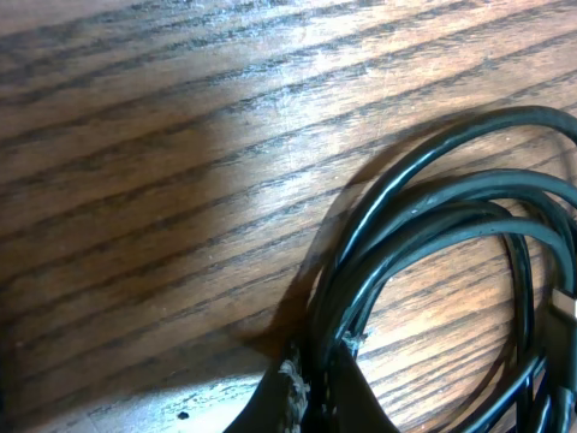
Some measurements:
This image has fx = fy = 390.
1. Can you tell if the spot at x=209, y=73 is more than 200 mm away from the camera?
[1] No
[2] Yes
1
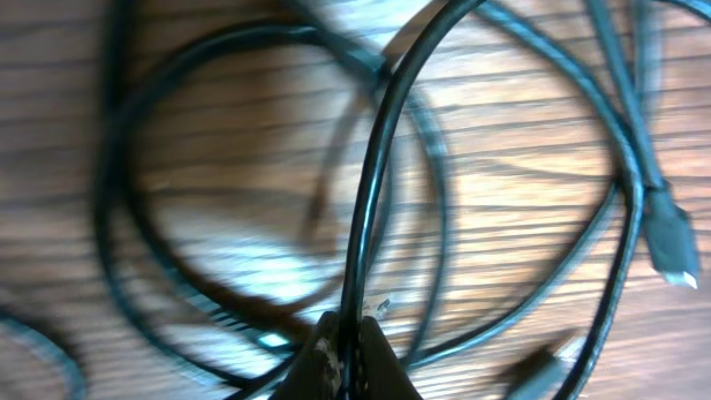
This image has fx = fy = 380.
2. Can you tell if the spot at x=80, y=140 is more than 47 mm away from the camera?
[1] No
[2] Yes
2
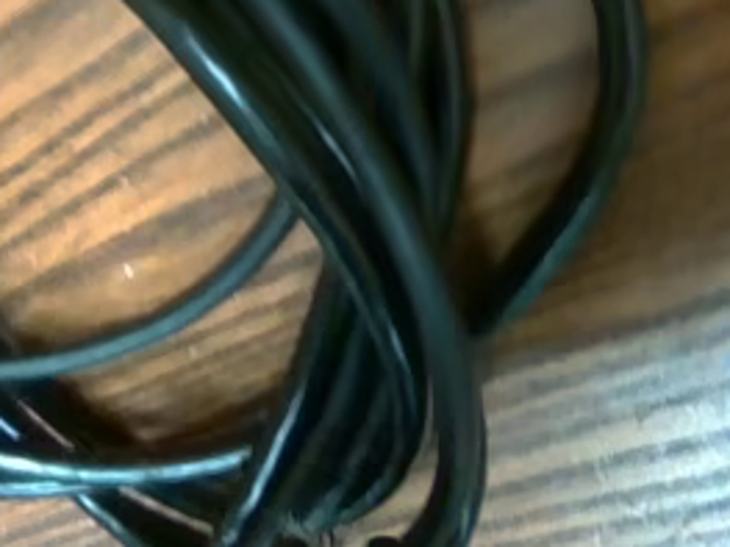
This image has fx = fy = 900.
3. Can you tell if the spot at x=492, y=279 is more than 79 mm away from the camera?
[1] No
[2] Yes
2
